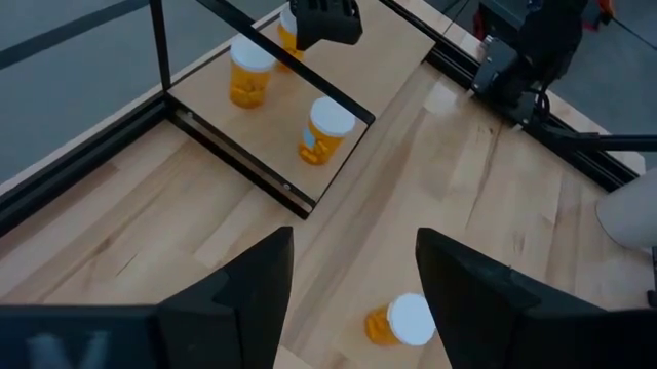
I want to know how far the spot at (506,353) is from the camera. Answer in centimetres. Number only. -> 6.4
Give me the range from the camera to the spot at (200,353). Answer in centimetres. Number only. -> 4.3
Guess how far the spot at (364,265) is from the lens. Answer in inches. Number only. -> 15.0
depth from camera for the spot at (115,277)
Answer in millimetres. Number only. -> 294
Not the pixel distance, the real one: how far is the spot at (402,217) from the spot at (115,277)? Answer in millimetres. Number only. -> 319
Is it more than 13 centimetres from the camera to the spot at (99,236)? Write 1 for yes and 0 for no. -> 1
